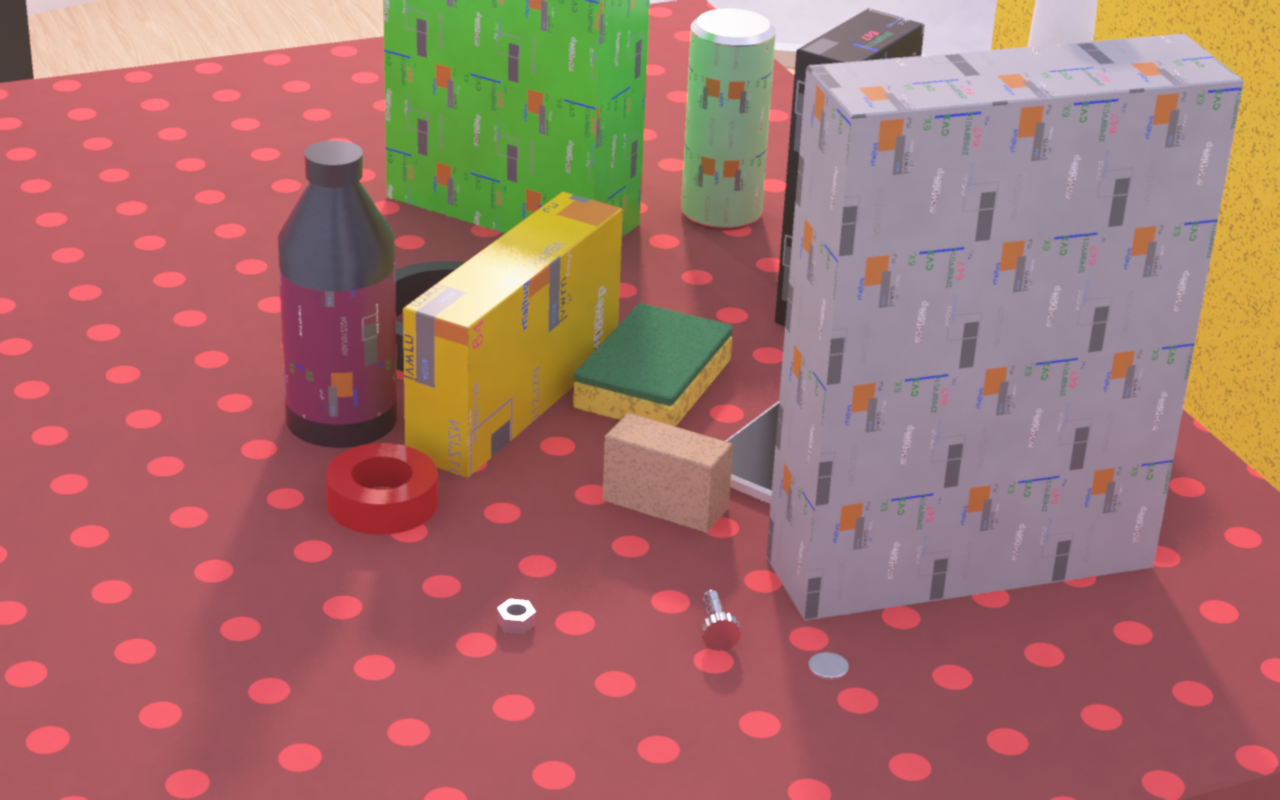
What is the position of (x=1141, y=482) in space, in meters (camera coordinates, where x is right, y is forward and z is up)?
(0.251, 1.177, -0.041)

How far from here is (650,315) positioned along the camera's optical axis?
1.368 metres

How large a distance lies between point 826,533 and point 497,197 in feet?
1.458

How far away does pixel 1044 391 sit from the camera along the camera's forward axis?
112.8 cm

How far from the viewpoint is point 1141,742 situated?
1.088 m

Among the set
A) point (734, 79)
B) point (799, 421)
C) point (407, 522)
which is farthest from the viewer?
point (734, 79)

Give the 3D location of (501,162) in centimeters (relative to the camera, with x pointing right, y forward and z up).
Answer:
(-8.7, 147.7, 14.9)

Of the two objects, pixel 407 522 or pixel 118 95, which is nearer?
pixel 407 522

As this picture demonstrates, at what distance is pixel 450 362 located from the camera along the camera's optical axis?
1.224 m

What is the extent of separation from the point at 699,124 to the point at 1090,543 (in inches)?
16.89

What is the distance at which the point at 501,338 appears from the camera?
1.245 metres

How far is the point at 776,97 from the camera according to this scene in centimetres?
170.3

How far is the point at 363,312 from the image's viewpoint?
1.239 m

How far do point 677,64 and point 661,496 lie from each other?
60.5cm

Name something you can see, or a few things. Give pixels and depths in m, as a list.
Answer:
- bottle (338, 305): 1.232 m
- coin (828, 666): 1.125 m

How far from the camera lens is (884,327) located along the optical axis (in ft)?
3.547

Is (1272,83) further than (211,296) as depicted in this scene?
Yes

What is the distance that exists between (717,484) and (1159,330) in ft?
0.783
